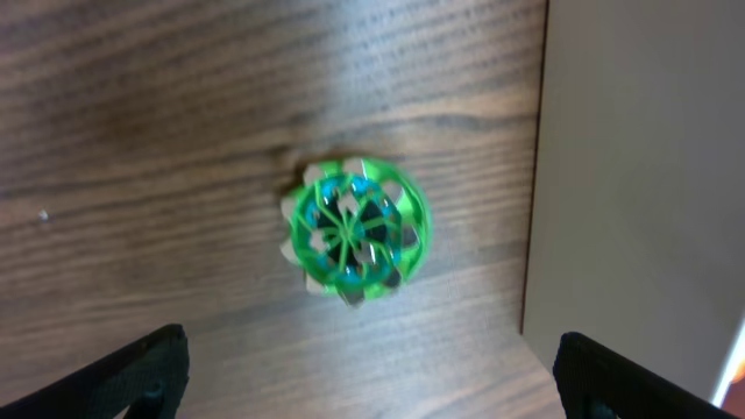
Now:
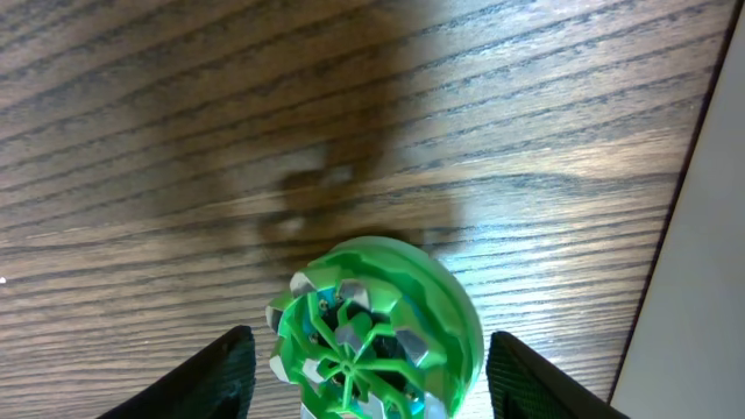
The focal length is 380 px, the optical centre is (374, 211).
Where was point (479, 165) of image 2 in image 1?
[413, 109]
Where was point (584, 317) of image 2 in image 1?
[496, 228]
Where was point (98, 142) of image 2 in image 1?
[148, 93]
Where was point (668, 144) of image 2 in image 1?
[526, 94]
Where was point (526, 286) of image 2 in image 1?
[453, 203]
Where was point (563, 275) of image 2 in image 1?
[477, 192]
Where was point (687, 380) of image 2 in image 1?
[559, 249]
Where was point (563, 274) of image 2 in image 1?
[477, 191]
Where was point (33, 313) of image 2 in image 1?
[64, 248]
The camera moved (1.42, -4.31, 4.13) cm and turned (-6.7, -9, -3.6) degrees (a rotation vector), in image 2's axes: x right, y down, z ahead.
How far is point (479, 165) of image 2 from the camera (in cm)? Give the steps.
Match in image 1: (413, 109)
Lens distortion: small
Without the rotation = (413, 109) rotated by (6.7, 9, 3.6) degrees = (486, 60)
Shift in y = 60 - 165 = -105 px
Pixels from centre = 60 - 211 = -151 px
Depth = (focal length * move down - pixels from centre * move ahead) / shift = (380 * (-4.31) - (-151) * 4.13) / (-105) = (-1637.8 - (-623.63)) / (-105) = -1014.17 / (-105) = 9.7 cm
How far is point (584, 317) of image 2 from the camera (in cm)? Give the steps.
Match in image 1: (496, 228)
Lens distortion: small
Without the rotation = (496, 228) rotated by (6.7, 9, 3.6) degrees = (566, 193)
Shift in y = 193 - 317 = -124 px
Pixels from centre = 193 - 211 = -18 px
Depth = (focal length * move down - pixels from centre * move ahead) / shift = (380 * (-4.31) - (-18) * 4.13) / (-124) = (-1637.8 - (-74.34)) / (-124) = -1563.46 / (-124) = 12.6 cm
